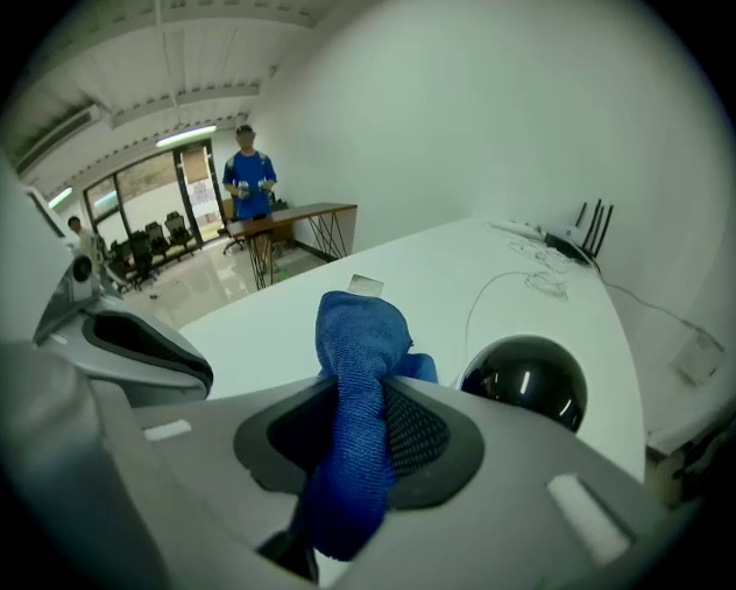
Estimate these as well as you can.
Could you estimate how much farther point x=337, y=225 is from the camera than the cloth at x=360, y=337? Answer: 1435 mm
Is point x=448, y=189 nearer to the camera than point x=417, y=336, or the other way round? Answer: Point x=417, y=336
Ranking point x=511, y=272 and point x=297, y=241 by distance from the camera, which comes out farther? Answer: Point x=297, y=241
